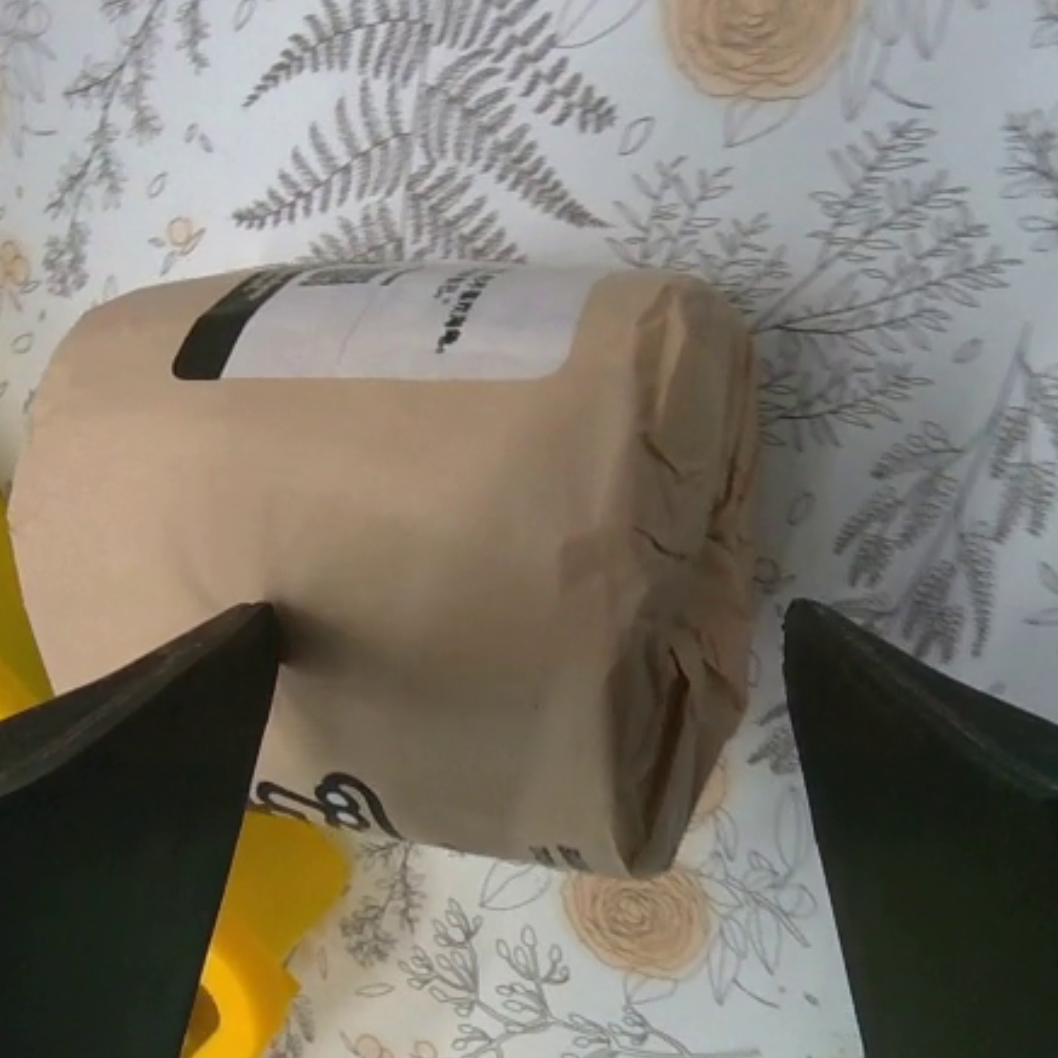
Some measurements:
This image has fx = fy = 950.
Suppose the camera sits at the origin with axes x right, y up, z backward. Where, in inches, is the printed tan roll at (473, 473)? (-0.3, 0.2, -5.2)
